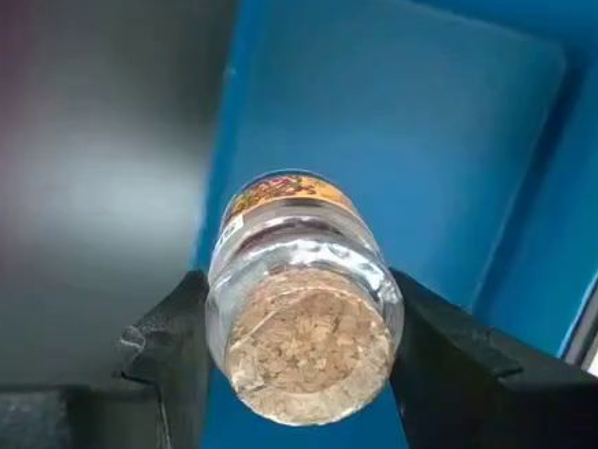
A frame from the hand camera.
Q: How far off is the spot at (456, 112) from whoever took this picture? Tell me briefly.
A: The camera sees the spot at (456, 112) at a depth of 25.3 cm.
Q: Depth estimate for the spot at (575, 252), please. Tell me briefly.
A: The spot at (575, 252) appears at a camera distance of 22.9 cm.
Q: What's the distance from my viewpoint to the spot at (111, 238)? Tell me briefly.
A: The spot at (111, 238) lies at roughly 25.7 cm from the camera.
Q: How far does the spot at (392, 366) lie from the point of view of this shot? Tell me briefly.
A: The z-distance from the camera to the spot at (392, 366) is 8.7 cm.
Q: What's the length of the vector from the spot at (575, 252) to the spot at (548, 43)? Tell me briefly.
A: The distance of the spot at (575, 252) from the spot at (548, 43) is about 11.2 cm.
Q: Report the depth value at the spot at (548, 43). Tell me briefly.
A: In camera coordinates, the spot at (548, 43) has a depth of 24.5 cm.
